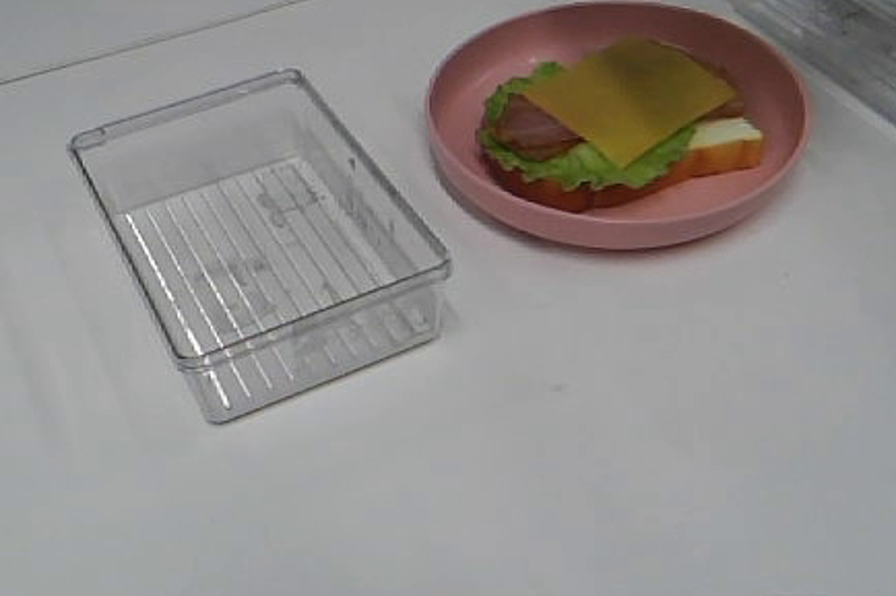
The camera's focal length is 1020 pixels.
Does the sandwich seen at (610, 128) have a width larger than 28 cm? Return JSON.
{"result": false}

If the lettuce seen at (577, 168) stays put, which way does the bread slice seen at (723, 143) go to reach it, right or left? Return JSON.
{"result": "left"}

